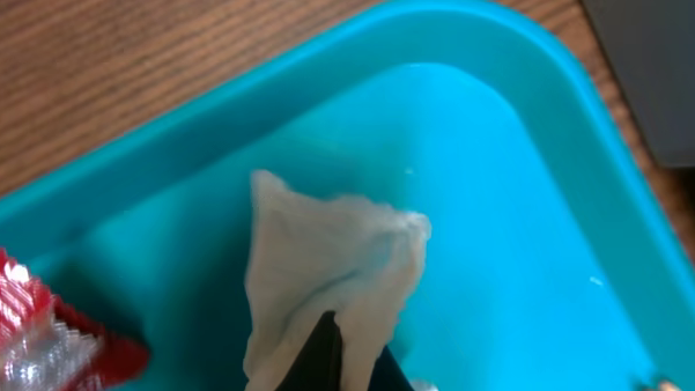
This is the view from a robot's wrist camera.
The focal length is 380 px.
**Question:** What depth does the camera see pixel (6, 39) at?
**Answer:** 11.3 centimetres

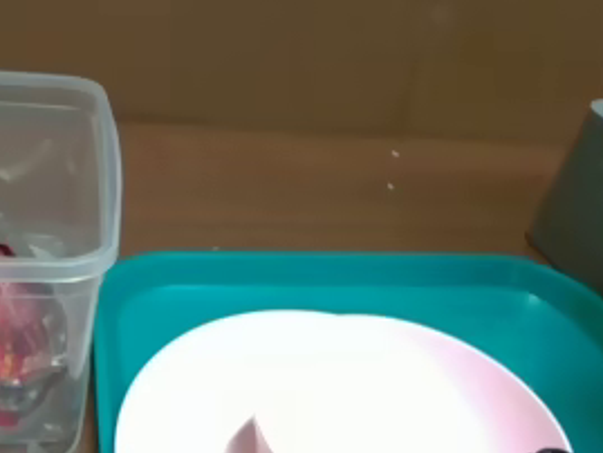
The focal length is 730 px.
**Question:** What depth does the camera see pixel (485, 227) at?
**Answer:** 56.1 centimetres

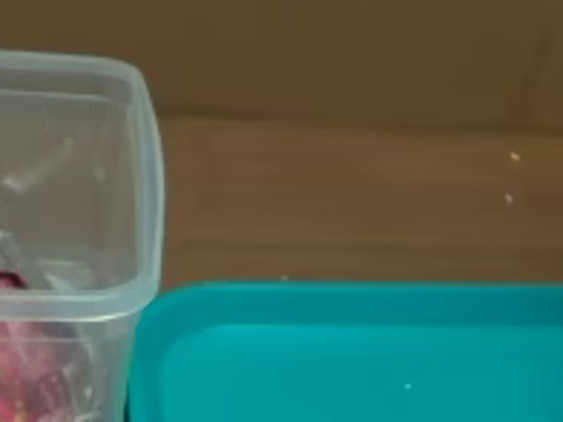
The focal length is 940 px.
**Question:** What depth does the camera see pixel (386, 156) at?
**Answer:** 61.0 centimetres

